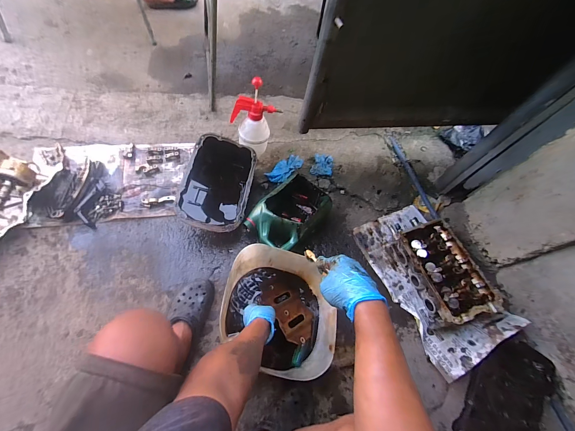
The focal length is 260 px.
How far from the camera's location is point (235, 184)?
1070 mm

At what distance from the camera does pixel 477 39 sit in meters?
0.819

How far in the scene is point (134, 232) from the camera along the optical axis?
855 millimetres

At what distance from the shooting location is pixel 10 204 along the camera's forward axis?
2.503ft

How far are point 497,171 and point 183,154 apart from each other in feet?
3.643

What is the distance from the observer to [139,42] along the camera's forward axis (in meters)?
1.253

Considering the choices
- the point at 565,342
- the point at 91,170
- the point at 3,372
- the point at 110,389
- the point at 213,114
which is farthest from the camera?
the point at 213,114

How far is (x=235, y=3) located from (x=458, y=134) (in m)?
1.459

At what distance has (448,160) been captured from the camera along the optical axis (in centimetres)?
121.2

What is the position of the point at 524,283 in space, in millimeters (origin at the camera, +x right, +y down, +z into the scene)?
(719, 206, 788)

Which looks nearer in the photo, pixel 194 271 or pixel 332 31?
pixel 332 31

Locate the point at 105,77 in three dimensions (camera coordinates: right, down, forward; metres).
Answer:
(-0.772, -0.583, 1.101)

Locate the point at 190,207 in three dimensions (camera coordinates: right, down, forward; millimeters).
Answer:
(-302, -25, 808)

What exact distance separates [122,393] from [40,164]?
96.8 centimetres

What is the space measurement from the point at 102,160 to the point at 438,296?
119.7 cm

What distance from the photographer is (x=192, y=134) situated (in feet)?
3.487

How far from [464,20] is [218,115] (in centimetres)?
92.4

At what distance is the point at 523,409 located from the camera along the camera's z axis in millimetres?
693

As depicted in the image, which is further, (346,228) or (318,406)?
(346,228)

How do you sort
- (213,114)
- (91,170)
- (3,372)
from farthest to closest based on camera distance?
(213,114)
(91,170)
(3,372)

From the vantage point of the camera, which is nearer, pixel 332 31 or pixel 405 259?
pixel 332 31

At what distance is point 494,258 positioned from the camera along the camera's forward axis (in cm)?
85.3

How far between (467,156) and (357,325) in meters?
0.939
